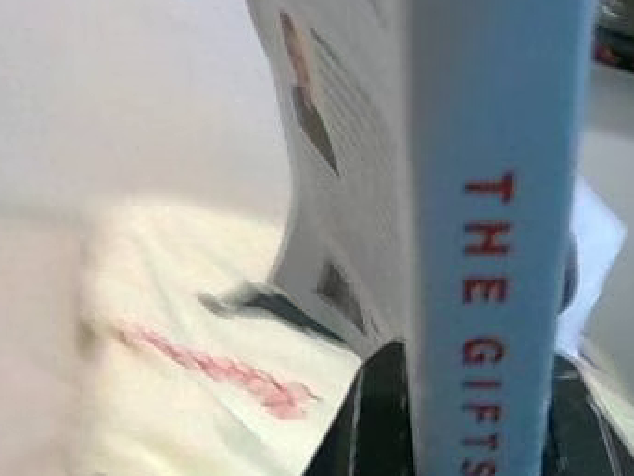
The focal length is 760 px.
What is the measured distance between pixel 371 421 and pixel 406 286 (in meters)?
0.023

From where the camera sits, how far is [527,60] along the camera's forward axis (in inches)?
2.06

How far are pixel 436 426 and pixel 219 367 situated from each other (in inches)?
21.35

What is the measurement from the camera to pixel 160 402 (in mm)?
534

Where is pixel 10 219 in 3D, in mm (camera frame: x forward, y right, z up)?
(903, -345, 22)

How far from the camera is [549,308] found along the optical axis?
0.200 feet

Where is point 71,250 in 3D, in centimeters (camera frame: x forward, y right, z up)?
(86.1, -26.5, -1.3)

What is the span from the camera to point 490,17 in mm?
51

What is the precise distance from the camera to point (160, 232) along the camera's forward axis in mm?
809

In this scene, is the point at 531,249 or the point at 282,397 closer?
the point at 531,249

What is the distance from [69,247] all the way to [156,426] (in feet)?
1.353

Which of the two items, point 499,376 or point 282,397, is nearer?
point 499,376

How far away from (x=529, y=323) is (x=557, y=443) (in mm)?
22

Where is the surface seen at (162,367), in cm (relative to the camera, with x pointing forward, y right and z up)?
(58.0, -11.4, -9.6)

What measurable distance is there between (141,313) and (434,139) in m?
0.628

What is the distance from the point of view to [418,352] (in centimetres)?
6.5

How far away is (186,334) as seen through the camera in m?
0.638

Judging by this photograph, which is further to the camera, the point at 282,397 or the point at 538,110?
the point at 282,397

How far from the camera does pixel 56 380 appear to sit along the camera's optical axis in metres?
0.628

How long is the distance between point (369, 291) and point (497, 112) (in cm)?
7.6

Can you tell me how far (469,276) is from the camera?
0.061 m
